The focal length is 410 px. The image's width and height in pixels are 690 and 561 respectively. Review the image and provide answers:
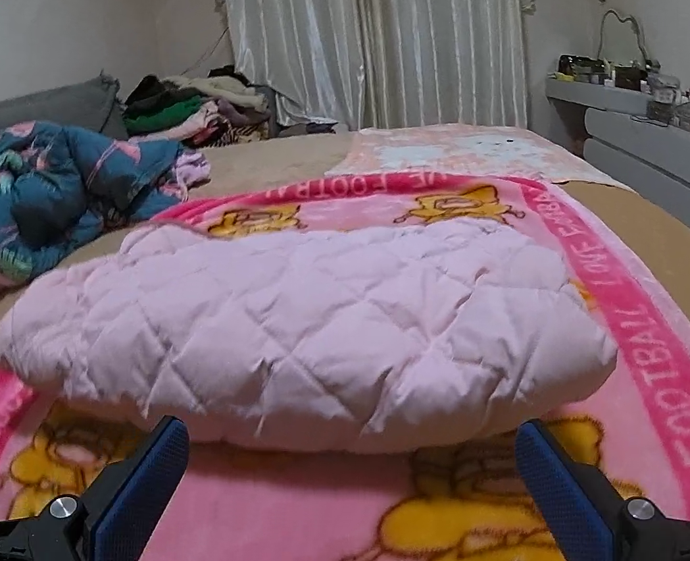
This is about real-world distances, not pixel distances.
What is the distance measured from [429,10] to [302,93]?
111.3cm

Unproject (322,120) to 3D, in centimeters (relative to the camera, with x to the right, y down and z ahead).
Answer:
(-16.0, -113.6, 270.4)

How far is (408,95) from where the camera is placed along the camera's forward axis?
2.654 metres

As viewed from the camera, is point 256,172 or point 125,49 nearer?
point 256,172

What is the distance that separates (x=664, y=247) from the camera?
0.521 metres

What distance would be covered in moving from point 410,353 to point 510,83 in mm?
2920

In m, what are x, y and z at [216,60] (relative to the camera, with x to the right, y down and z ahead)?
(-0.975, -1.680, 2.638)

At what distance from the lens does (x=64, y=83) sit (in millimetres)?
1715

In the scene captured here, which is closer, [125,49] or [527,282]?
[527,282]

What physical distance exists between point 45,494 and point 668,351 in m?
0.631

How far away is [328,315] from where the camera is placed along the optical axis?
287mm

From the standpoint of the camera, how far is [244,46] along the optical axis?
2536 mm

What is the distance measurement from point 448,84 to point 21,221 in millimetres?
2701

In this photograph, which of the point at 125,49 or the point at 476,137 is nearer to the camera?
the point at 476,137

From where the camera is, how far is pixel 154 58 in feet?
8.420

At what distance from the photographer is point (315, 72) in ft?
8.784

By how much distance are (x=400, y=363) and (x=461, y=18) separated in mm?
2941

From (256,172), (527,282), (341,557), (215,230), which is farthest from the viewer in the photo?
(256,172)

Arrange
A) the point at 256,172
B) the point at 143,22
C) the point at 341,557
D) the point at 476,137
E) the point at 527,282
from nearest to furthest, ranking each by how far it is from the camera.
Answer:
the point at 341,557 < the point at 527,282 < the point at 256,172 < the point at 476,137 < the point at 143,22

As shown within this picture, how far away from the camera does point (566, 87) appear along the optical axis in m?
2.220

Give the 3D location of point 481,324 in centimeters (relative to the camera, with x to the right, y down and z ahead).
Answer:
(8.8, 2.8, 25.1)

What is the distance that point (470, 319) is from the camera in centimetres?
26.3

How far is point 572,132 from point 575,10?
3.323ft
